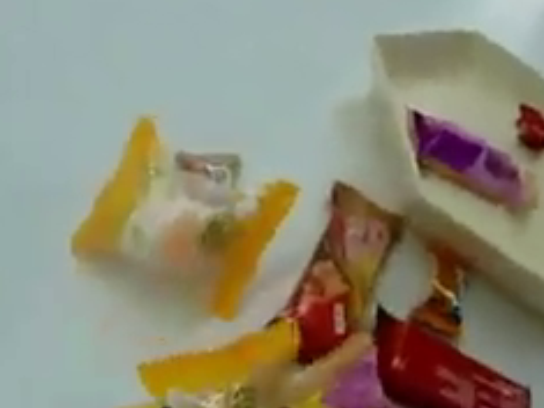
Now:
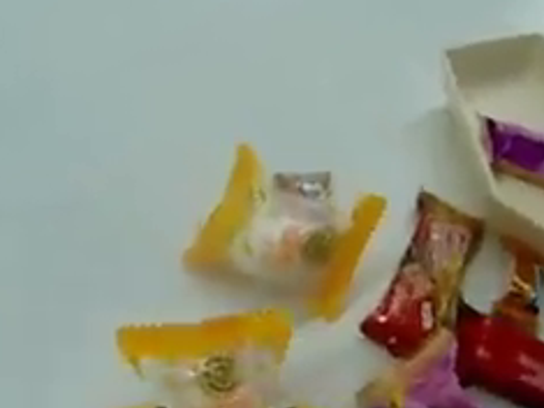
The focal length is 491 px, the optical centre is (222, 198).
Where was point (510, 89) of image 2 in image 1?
[442, 84]
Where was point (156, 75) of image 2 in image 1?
[63, 39]
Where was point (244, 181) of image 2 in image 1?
[140, 157]
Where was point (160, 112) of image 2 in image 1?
[63, 78]
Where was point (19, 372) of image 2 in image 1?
out of view
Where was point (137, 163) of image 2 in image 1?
[31, 131]
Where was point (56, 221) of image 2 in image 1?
out of view
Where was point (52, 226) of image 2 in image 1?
out of view
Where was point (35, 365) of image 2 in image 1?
out of view
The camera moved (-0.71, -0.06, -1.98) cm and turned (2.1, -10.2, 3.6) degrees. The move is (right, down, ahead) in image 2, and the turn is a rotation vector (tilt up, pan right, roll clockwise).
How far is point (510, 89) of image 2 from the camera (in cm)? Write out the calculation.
Same point in image 1: (442, 84)
Lens distortion: too large to triangulate
Depth ≈ 28.5 cm
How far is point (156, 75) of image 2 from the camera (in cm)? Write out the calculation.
Same point in image 1: (63, 39)
Lens distortion: too large to triangulate
Depth ≈ 28.3 cm
